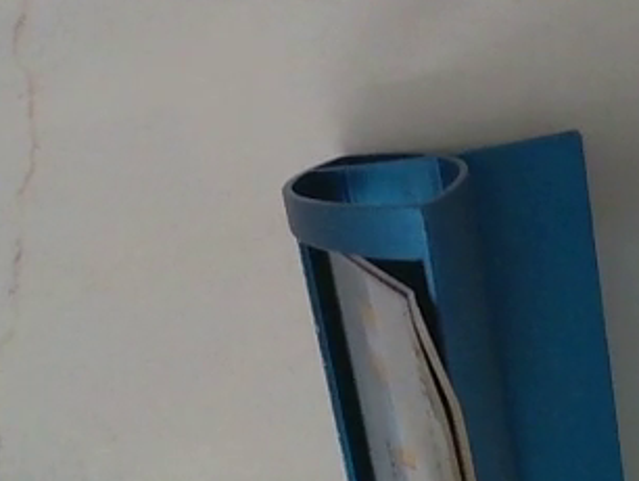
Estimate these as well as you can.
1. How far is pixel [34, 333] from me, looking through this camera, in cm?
Pixel [34, 333] is at a depth of 21.8 centimetres.
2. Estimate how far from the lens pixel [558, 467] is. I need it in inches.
The camera is separated from pixel [558, 467] by 4.8 inches.
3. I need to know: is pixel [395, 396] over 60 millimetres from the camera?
yes
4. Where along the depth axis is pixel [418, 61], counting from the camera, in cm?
Along the camera's viewing axis, pixel [418, 61] is 13.3 centimetres out.
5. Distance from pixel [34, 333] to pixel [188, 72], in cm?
Between pixel [188, 72] and pixel [34, 333], the distance is 9.3 centimetres.
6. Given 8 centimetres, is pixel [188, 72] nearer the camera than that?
no
